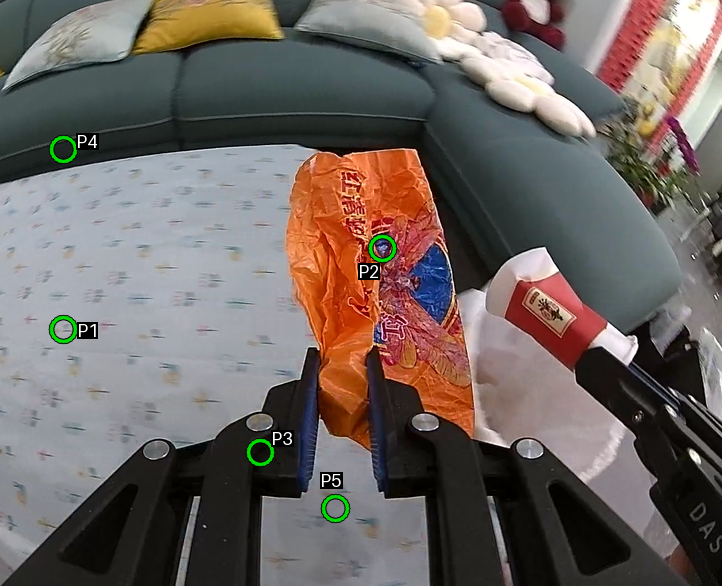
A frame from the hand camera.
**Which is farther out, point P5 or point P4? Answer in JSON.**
{"result": "point P4"}

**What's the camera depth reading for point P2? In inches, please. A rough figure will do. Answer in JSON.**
{"result_in": 6}

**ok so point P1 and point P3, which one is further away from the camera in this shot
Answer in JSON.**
{"result": "point P1"}

